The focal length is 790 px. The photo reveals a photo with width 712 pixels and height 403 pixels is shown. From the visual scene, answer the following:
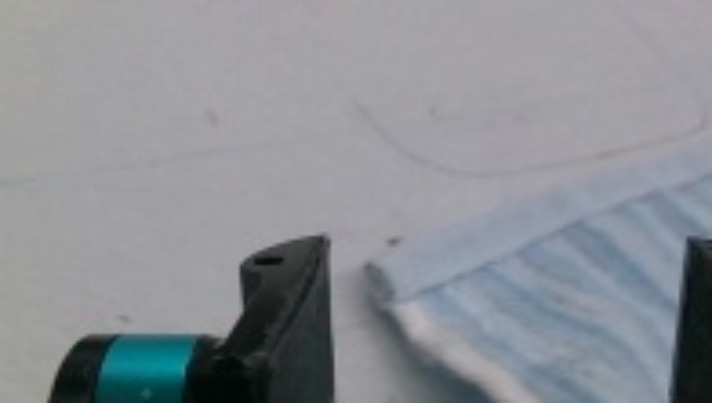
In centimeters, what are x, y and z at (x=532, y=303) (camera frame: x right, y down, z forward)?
(4.4, 2.5, 19.0)

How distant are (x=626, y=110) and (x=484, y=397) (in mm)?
142

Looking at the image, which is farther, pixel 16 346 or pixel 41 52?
pixel 41 52

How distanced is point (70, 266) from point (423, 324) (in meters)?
0.07

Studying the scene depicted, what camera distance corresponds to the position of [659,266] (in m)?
0.21

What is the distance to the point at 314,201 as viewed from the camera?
195 mm

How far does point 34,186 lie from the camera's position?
6.92 inches

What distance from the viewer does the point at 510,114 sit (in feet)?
0.81

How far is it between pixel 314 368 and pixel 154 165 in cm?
11.1

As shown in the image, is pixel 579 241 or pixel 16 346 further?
pixel 579 241

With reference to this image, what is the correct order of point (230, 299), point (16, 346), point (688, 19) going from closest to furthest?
point (16, 346)
point (230, 299)
point (688, 19)

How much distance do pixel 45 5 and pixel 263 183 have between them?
0.08 metres

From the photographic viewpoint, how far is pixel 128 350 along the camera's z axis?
8.0 cm

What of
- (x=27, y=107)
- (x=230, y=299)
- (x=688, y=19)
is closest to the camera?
(x=230, y=299)

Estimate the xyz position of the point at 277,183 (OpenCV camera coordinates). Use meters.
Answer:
(-0.019, -0.004, 0.197)

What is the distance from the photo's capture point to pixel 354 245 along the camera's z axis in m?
0.19

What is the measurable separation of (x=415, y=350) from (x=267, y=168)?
2.38 inches

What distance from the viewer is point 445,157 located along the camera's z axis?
22.2 cm

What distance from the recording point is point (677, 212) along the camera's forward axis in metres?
0.23

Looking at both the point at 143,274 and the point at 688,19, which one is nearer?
the point at 143,274

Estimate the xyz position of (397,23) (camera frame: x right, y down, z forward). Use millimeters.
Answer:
(14, -58, 266)

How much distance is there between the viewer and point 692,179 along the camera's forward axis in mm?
249

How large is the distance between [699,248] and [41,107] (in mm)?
154
